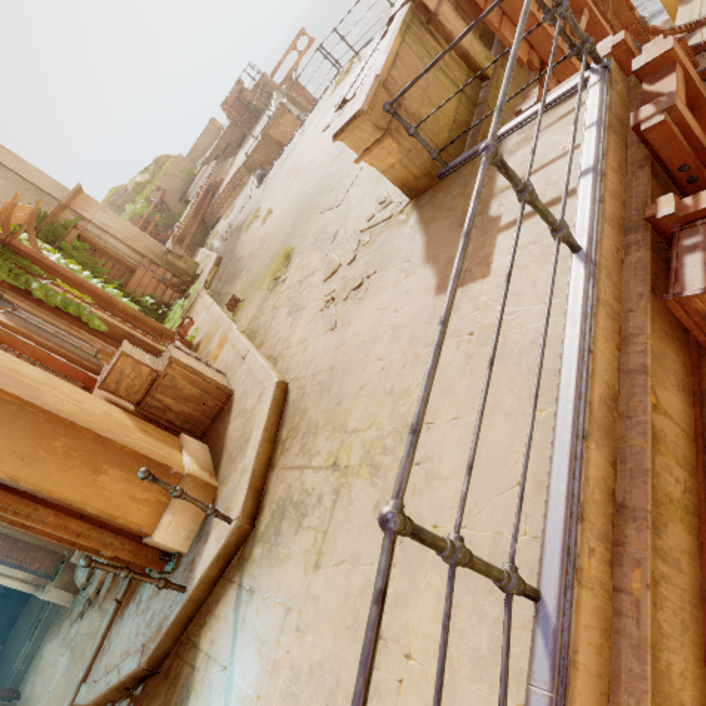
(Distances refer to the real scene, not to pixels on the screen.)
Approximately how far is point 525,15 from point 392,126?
1797mm

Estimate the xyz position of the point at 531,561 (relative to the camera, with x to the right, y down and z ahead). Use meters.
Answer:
(0.83, 0.98, 2.35)

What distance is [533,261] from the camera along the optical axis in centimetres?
344

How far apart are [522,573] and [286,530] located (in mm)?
2199

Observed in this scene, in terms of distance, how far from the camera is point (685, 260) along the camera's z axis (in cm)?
301

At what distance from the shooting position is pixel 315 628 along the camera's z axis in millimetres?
3185

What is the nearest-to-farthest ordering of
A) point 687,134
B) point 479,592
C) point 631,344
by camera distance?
point 479,592 → point 631,344 → point 687,134

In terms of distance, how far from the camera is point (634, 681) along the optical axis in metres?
2.11

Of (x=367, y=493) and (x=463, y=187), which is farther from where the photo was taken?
(x=463, y=187)

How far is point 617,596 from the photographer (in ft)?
7.52

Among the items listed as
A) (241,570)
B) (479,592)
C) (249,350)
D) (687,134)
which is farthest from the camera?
(249,350)

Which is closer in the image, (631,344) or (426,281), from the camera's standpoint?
(631,344)

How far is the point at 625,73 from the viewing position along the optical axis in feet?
14.1

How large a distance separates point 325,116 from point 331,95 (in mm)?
1635

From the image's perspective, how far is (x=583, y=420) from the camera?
8.25 feet

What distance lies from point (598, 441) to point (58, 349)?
23.4 feet

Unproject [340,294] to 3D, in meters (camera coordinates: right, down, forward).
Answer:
(-0.17, -0.72, 5.73)

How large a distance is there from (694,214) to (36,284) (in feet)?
31.8

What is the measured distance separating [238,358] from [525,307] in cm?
481

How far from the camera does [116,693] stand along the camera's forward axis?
4.63m

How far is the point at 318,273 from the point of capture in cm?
678

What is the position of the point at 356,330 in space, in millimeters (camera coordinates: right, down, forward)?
(18, -246, 4952)

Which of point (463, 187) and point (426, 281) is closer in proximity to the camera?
point (426, 281)
